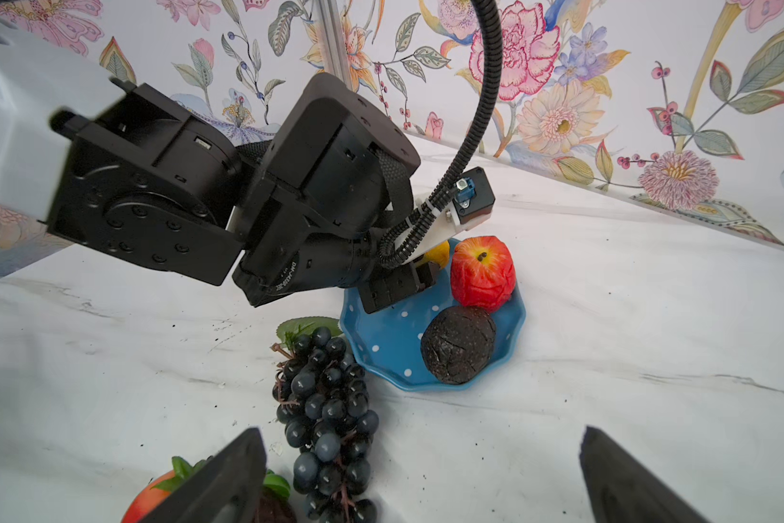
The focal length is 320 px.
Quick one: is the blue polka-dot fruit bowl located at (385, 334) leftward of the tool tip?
yes

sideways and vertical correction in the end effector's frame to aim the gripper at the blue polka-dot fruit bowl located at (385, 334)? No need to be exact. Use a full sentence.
To center the blue polka-dot fruit bowl located at (385, 334) on the tool axis, the gripper moves 4 cm left and 12 cm down.

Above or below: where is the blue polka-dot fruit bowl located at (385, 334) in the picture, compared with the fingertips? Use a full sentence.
The blue polka-dot fruit bowl located at (385, 334) appears above the fingertips in the picture.

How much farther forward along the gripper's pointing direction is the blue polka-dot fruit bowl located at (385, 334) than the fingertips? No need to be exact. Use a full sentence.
To be level with the blue polka-dot fruit bowl located at (385, 334), the gripper must still advance 22 cm.

